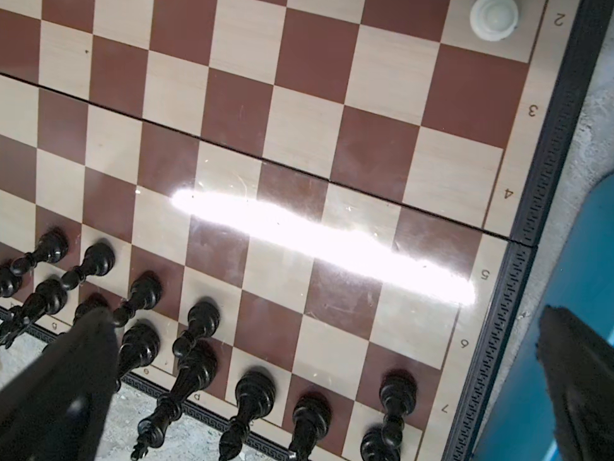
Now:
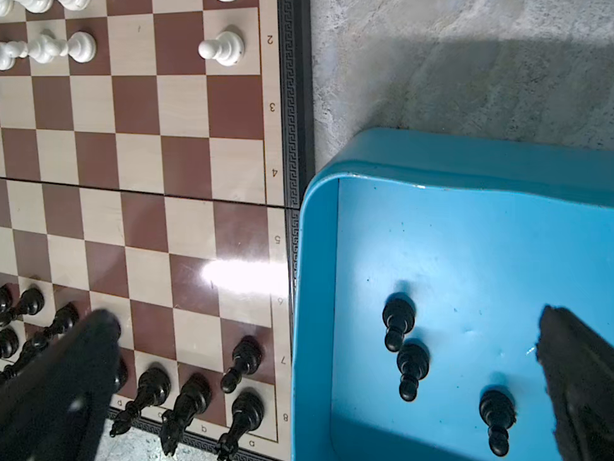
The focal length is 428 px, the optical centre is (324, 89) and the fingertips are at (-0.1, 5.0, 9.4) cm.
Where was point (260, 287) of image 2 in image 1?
[441, 320]
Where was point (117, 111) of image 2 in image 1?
[284, 57]
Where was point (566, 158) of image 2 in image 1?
out of view
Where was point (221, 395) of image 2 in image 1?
[343, 422]
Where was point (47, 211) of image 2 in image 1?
[144, 157]
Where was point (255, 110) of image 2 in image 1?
[505, 108]
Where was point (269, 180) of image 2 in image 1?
[496, 201]
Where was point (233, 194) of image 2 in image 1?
[435, 205]
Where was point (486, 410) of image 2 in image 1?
out of view
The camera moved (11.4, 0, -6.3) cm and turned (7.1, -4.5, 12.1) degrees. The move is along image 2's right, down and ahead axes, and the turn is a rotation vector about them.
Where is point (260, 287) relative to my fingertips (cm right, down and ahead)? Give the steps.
In image 1: (441, 320)
Lens distortion: small
Corrected for the turn = (441, 320) rotated by (-7.1, 4.5, -12.1) degrees = (546, 364)
Shift in x = 546 − 260 = 286 px
Pixels from centre = 546 − 324 = 222 px
Depth = (focal length × move right − pixels from centre × move ahead) / shift = (428 × 11.4 − 222 × (-6.3)) / 286 = (4879.2 − (-1398.6)) / 286 = 6277.8 / 286 = 22.0 cm
Right of the camera ≈ -3.3 cm
Down from the camera ≈ 9.5 cm
From the fingertips = (right, down, depth) − fingertips = (-3.3, 9.5, 22.0) − (-0.1, 5.0, 9.4) = (-3.2, 4.5, 12.6) cm
Between the fingers? no
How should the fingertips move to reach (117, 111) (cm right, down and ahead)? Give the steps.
In image 1: (284, 57)
Lens distortion: small
Corrected for the turn = (284, 57) rotated by (-7.1, 4.5, -12.1) degrees = (317, 115)
Shift in x = 317 − 117 = 200 px
Pixels from centre = 317 − 324 = -7 px
Depth = (focal length × move right − pixels from centre × move ahead) / shift = (428 × 11.4 − (-7) × (-6.3)) / 200 = (4879.2 − 44.1) / 200 = 4835.1 / 200 = 24.2 cm
Right of the camera = (x − centre x) × depth / focal length = (117 − 324) × 24.2 / 428 = -11.7 cm
Down from the camera = (y − centre y) × depth / focal length = (111 − 89) × 24.2 / 428 = 1.2 cm
From the fingertips = (right, down, depth) − fingertips = (-11.7, 1.2, 24.2) − (-0.1, 5.0, 9.4) = (-11.6, -3.8, 14.8) cm
Between the fingers? no
